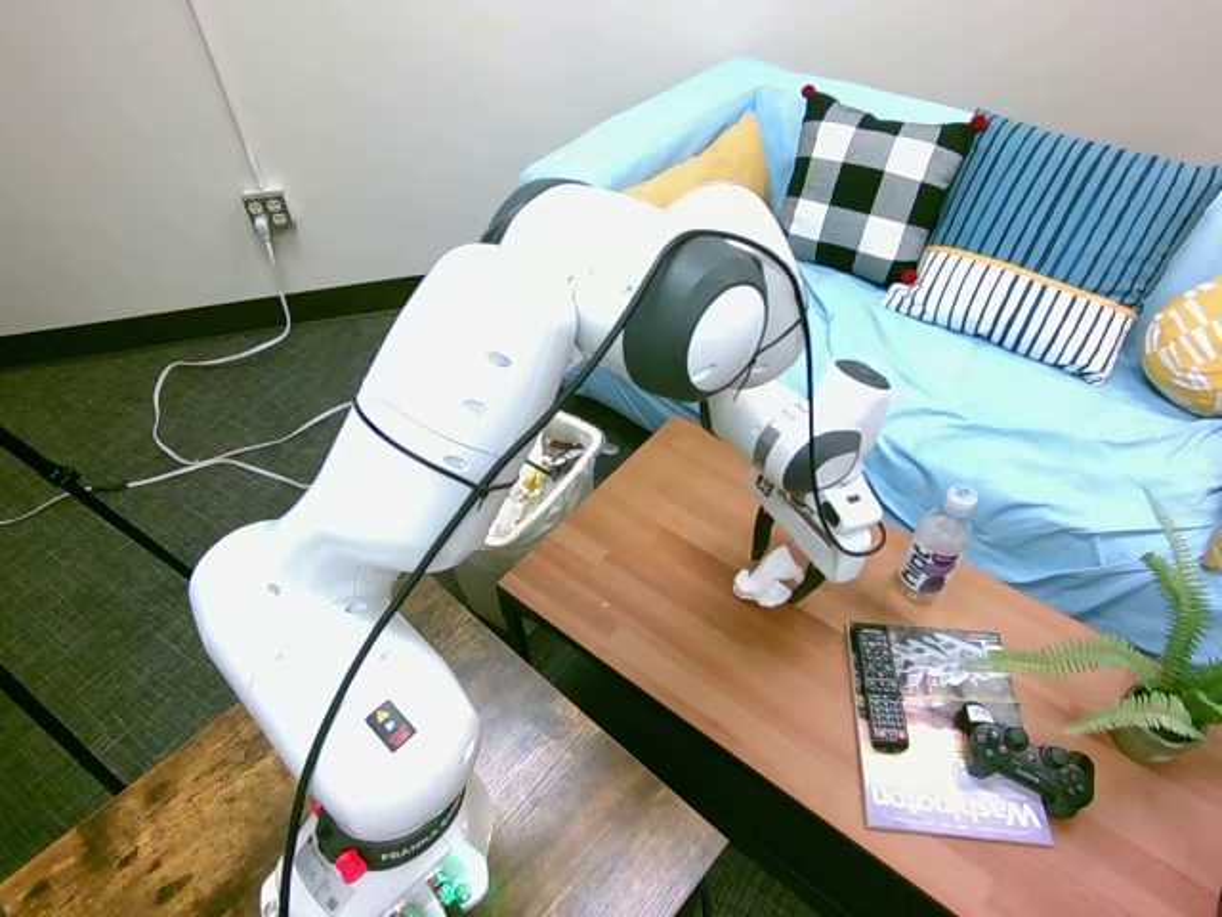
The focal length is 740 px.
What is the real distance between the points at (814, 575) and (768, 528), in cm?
10.0
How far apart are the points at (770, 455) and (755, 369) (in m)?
0.210
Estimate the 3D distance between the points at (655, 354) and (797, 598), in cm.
65.2
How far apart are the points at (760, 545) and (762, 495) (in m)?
0.080
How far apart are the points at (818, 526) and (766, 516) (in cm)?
10.9
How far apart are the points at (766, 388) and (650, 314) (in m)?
0.429
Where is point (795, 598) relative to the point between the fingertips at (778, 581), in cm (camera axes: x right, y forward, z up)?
1.3, -4.7, -1.5
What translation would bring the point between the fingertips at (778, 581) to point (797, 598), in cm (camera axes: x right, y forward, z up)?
1.4, -5.0, -1.5
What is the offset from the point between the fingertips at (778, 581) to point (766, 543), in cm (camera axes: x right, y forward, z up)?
-1.6, 0.3, 5.3
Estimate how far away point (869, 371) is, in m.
0.834
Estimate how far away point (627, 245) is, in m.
0.450
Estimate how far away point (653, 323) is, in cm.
43.0
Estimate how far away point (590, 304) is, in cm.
46.0
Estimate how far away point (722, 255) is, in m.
0.438
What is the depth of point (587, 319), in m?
0.467
